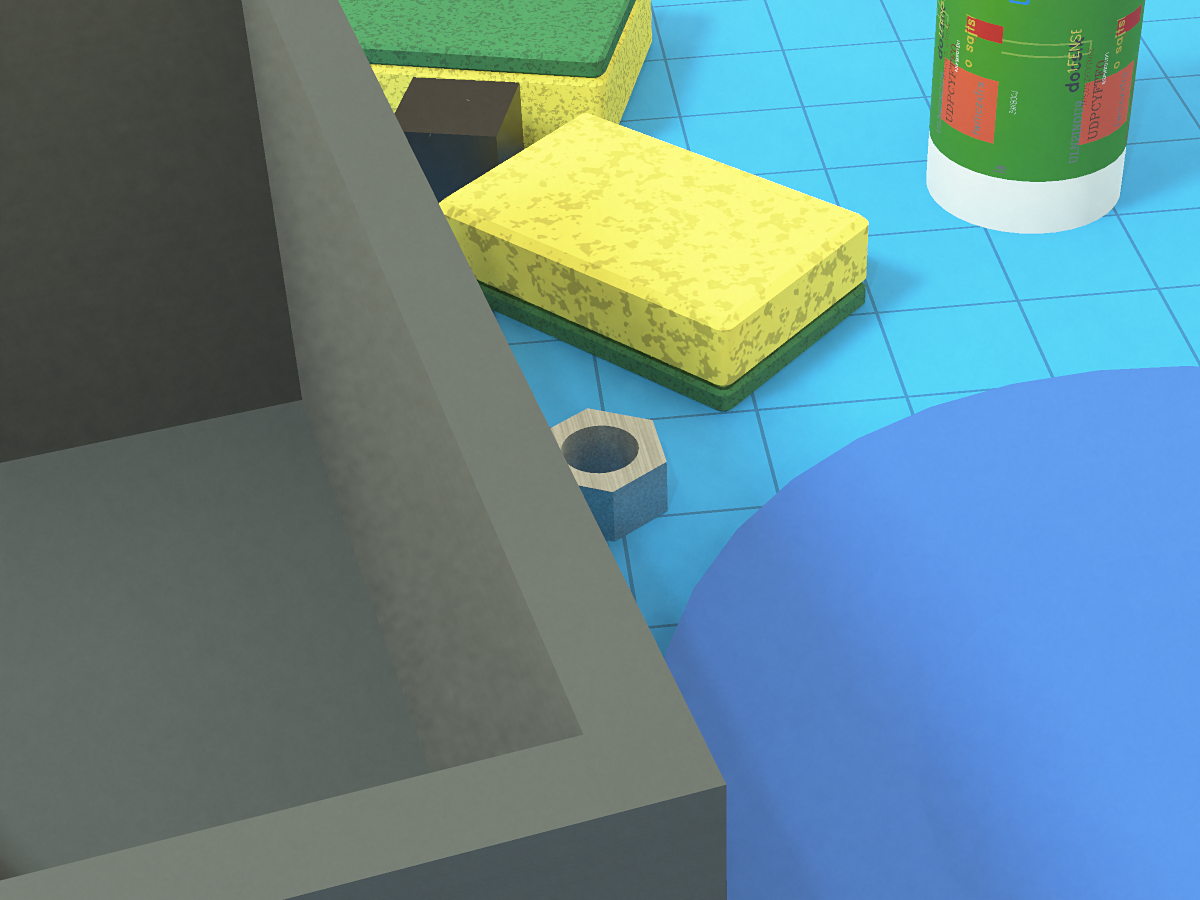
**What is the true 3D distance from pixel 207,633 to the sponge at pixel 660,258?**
13.7 centimeters

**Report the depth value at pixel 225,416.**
48.2 centimeters

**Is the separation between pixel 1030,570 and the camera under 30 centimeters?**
no

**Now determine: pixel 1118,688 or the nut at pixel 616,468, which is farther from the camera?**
the nut at pixel 616,468

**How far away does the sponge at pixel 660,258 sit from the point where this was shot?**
48.7 centimeters

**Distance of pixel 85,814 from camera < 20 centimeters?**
no

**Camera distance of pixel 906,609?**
41.4 centimeters

